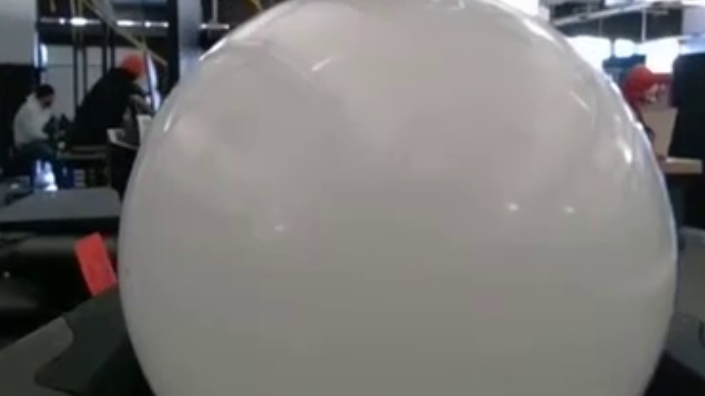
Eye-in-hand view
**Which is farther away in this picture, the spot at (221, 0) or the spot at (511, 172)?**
The spot at (221, 0)

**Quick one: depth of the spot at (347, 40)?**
~6.4 centimetres

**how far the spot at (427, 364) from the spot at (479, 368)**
~0.5 centimetres

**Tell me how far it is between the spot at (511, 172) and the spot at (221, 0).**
~536.4 centimetres

